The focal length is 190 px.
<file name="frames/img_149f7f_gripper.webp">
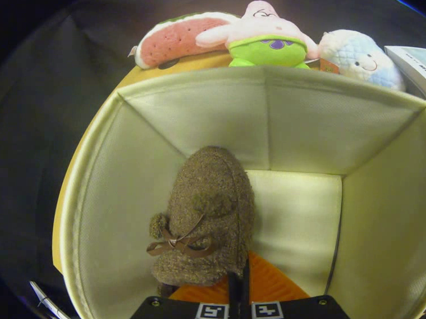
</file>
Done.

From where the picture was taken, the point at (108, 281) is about 3.7 in away.
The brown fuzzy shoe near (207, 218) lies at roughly 4.6 in from the camera.
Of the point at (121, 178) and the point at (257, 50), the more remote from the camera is the point at (257, 50).
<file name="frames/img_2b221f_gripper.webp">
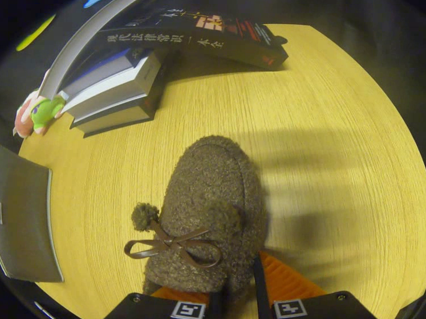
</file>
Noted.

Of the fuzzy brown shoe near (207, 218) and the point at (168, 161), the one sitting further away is the point at (168, 161).
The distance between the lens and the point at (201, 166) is 5.5 in.
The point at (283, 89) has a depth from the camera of 9.1 in.
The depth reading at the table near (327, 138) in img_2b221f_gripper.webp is 7.2 in.
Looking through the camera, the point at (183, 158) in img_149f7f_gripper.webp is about 8.1 in away.
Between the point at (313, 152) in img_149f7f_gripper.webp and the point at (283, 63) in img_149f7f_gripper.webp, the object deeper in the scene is the point at (283, 63) in img_149f7f_gripper.webp.
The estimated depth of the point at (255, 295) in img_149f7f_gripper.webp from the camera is 2.7 in.
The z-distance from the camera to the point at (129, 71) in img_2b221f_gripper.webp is 8.4 in.
